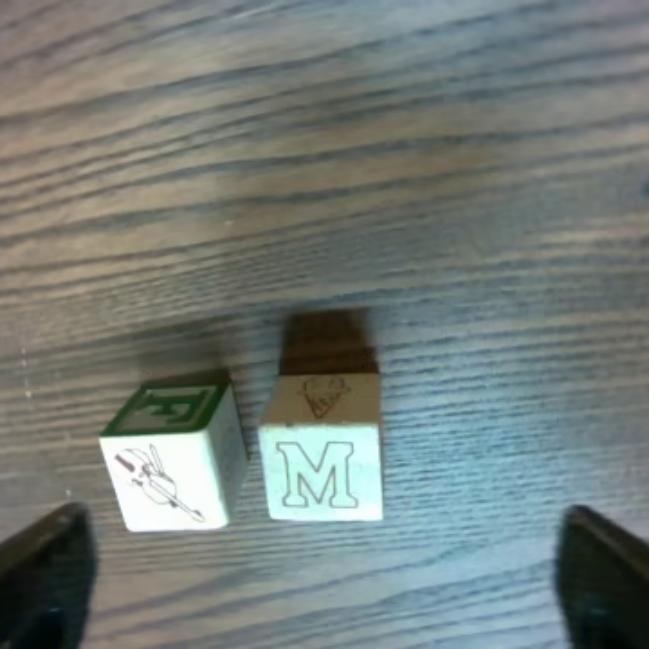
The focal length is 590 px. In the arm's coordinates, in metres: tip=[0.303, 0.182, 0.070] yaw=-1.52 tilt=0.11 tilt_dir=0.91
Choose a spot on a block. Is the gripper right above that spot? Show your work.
Block: pixel (321, 420)
Spot straight below the gripper: (346, 348)
Gap right in the picture ≈ -0.004 m
Gap up in the picture ≈ -0.008 m
Picture right, in the arm's axes = (cos(yaw), sin(yaw)) = (cos(-1.52), sin(-1.52)) = (0.051, -0.999)
Picture up, in the arm's axes = (-sin(yaw), cos(yaw)) = (0.999, 0.051)
Move = gap right × picture right + gap up × picture up = -0.004 × (0.051, -0.999) + (-0.008) × (0.999, 0.051) = (-0.008, 0.004) m
Target = tip + move = (0.303, 0.182) + (-0.008, 0.004) = (0.295, 0.186) m
Distance to move = √((-0.008)² + 0.004²) = 0.009 m
Lined up (within 0.02 m)? 0.009 < 0.02, so yes
